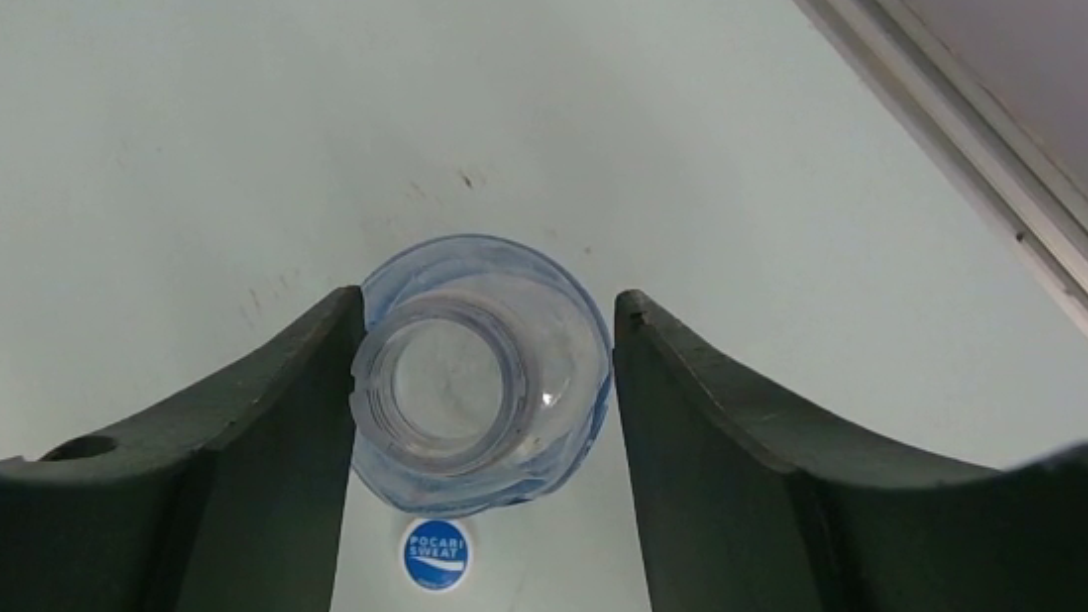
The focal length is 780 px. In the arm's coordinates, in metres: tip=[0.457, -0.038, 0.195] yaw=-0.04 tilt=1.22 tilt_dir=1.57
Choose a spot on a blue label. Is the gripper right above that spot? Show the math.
Blue label: at (435, 551)
Where the gripper would land: (490, 313)
Gap right in the picture ≈ -0.041 m
Gap up in the picture ≈ -0.057 m
Picture right, in the arm's axes = (cos(yaw), sin(yaw)) = (cos(-0.04), sin(-0.04)) = (0.999, -0.040)
Picture up, in the arm's axes = (-sin(yaw), cos(yaw)) = (0.040, 0.999)
Move = gap right × picture right + gap up × picture up = -0.041 × (0.999, -0.040) + (-0.057) × (0.040, 0.999) = (-0.043, -0.055) m
New position = tip + move = (0.457, -0.038) + (-0.043, -0.055) = (0.414, -0.093) m
Length of the move = √((-0.043)² + (-0.055)²) = 0.070 m
Lined up (within 0.02 m)? 0.070 ≥ 0.02, so no
